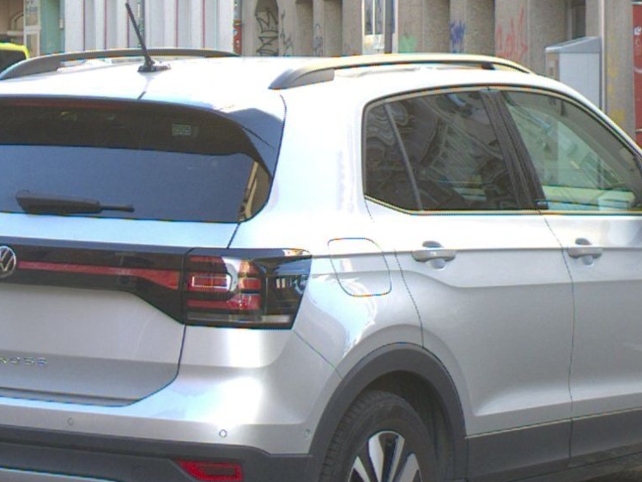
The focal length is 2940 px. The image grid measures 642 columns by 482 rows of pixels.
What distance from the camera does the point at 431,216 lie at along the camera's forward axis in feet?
27.7

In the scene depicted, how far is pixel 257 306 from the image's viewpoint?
24.5 ft

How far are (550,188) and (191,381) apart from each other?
5.13 feet

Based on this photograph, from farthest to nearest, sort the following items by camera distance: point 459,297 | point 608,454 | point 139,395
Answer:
point 608,454 > point 459,297 > point 139,395

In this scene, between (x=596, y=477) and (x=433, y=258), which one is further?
(x=596, y=477)

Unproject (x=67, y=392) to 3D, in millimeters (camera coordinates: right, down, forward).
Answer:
(-684, 404, 7931)

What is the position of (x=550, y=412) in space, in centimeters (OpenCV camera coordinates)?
(68, 51, 880)

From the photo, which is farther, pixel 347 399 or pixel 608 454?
pixel 608 454

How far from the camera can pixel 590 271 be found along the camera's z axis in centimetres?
895

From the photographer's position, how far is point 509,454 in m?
8.65

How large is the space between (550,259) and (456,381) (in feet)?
2.63

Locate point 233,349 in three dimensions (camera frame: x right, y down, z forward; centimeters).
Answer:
(-23, 28, 772)

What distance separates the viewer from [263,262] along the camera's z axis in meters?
7.78

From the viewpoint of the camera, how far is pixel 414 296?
8167 mm

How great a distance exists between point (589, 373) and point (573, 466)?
0.30 meters

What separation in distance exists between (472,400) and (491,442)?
0.15m

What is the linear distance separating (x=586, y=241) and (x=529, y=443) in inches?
27.1

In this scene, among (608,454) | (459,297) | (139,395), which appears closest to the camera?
(139,395)

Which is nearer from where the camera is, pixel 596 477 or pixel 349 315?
pixel 349 315

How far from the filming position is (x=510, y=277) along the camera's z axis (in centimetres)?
859

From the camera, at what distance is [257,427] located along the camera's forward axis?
25.0ft

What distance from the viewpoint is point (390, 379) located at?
8.10m

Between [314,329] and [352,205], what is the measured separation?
1.48 feet
